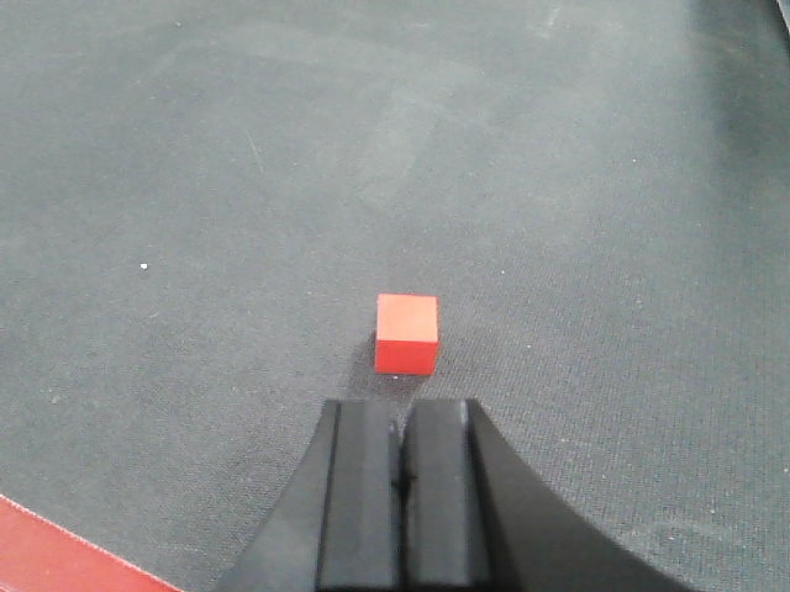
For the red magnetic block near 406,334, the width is 36 mm.
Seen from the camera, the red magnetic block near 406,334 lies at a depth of 345 mm.
